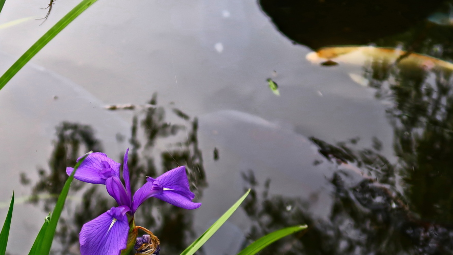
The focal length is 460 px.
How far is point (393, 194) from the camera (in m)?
0.760
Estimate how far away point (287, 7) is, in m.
1.187
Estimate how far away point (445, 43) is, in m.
1.106
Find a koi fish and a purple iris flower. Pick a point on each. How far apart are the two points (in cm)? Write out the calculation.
Koi fish: at (400, 61), depth ≈ 103.7 cm
Purple iris flower: at (120, 216), depth ≈ 37.8 cm
Difference in the image plane ≈ 52.4 cm
Depth difference = 103.7 - 37.8 = 65.9 cm
Straight-line distance = sqrt(difference in the image plane^2 + depth difference^2) = sqrt(52.4^2 + 65.9^2) = 84.2 cm
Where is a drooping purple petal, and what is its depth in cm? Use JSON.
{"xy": [104, 238], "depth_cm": 36.8}
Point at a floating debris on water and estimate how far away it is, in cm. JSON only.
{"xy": [127, 106], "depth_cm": 87.7}
